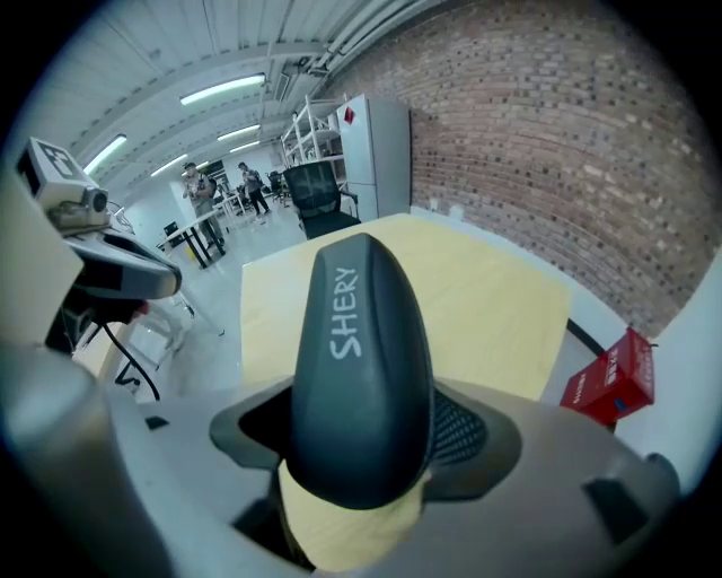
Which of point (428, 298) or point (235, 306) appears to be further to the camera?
point (235, 306)

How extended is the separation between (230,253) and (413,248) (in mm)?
3126

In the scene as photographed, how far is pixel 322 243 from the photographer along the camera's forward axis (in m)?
0.462

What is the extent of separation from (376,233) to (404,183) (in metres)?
1.613

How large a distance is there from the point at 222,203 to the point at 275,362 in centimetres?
512.2

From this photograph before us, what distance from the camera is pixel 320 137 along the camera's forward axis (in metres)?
2.153

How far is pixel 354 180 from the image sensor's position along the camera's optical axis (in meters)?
1.643

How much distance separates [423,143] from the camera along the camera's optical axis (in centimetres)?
133.5

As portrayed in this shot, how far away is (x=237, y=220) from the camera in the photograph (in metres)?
4.175

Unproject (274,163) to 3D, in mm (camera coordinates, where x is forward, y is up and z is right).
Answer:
(4502, 4295, -2957)

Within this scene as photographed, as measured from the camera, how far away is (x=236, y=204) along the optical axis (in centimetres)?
452.1

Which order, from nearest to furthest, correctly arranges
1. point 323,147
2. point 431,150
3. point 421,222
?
point 421,222 < point 431,150 < point 323,147

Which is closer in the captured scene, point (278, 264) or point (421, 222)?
point (278, 264)

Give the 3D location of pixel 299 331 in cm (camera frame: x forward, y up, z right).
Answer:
(23.8, -5.8, -9.4)

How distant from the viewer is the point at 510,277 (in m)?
0.281

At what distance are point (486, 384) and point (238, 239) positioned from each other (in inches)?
152.35

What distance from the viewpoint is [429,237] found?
1.401 ft
